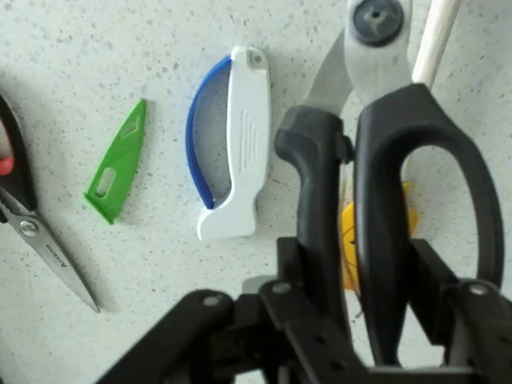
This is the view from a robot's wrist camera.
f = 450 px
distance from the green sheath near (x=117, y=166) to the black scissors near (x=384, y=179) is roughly 24 cm
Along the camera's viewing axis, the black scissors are 15 cm out.
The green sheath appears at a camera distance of 34 cm.
